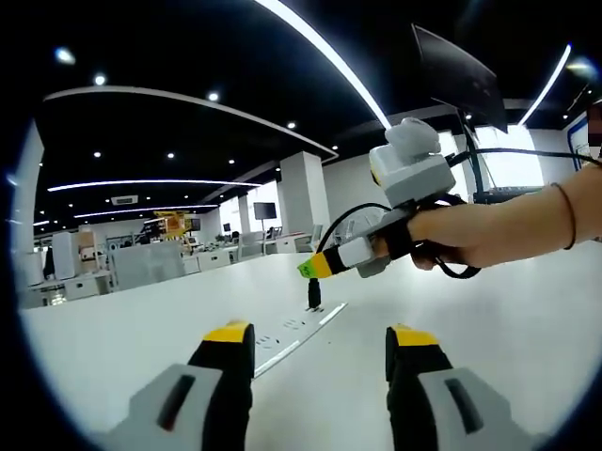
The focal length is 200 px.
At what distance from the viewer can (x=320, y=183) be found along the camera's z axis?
4484mm

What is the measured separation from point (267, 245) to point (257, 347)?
282.6 centimetres

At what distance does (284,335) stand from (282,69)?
2.83 metres

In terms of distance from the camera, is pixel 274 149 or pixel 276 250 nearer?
pixel 276 250

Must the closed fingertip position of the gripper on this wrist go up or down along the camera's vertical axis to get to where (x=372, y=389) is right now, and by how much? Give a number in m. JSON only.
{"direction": "down", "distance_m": 0.055}

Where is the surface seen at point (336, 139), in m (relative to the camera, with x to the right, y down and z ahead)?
(0.453, -2.093, 4.166)

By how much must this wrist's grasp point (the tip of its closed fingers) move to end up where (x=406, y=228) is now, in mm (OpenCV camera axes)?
(81, -53, 36)

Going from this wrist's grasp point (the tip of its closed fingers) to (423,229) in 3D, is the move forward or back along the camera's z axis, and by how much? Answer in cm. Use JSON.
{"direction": "forward", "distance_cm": 2.5}

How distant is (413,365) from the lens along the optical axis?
0.07 m

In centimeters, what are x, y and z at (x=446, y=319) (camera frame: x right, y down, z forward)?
(13.1, 9.0, 15.4)

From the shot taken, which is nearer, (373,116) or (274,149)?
(373,116)

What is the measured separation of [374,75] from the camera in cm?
211.2

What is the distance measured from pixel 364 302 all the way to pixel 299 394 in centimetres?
17.1

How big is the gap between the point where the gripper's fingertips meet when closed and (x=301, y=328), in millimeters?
99

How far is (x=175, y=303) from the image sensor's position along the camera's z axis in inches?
12.16

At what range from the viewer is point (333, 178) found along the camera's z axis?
544.1 centimetres

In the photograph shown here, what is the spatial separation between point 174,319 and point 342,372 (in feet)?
0.87

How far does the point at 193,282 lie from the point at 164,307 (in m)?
0.23

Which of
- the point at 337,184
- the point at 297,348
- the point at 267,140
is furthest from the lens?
the point at 337,184

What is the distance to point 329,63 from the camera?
74.20 inches

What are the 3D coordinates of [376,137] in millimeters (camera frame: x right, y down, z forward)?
(1445, -2244, 4218)

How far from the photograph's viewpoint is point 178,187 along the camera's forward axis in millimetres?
4583

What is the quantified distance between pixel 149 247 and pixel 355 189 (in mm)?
4857

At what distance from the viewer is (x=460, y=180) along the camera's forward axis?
11.236 feet

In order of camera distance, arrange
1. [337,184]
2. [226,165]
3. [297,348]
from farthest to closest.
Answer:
[337,184], [226,165], [297,348]

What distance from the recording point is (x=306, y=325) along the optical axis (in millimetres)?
209
